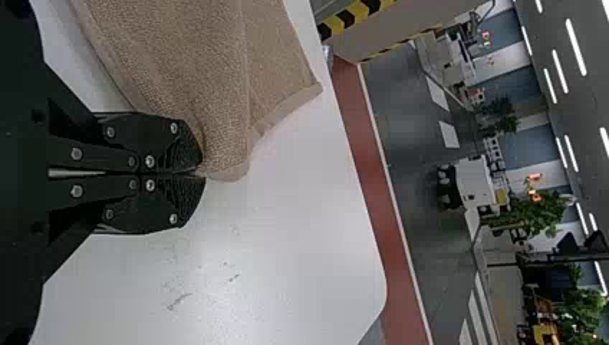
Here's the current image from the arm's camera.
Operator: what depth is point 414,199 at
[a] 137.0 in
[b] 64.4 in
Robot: a
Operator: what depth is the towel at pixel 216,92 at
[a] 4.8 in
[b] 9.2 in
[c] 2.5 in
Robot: b
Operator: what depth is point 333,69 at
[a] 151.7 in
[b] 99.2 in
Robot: b
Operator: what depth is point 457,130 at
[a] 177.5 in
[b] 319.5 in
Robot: b
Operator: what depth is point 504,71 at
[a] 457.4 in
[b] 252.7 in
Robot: a
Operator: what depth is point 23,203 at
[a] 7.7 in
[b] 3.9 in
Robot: b
